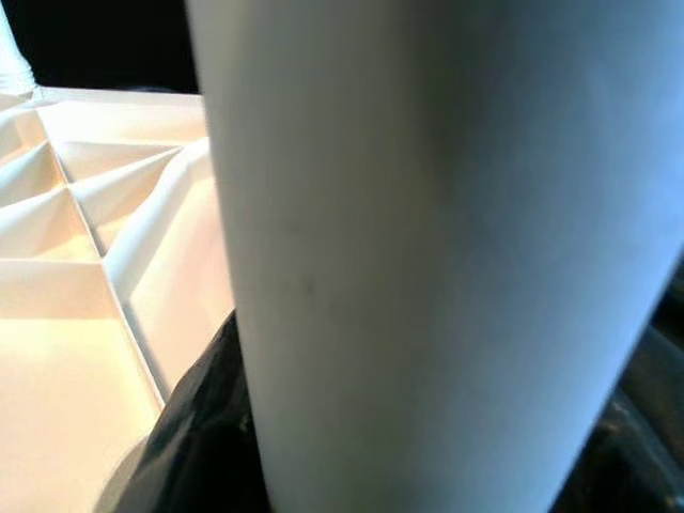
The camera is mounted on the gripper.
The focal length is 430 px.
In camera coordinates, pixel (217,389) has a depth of 6.2 cm.
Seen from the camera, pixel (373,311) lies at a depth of 5.1 cm.
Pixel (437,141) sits 4.3 cm from the camera.
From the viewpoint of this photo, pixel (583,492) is 5.9 cm away.
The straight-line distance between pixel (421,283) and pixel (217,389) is 3.4 cm.
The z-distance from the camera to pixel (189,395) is 6.2 cm.
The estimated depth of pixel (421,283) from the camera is 4.9 cm.
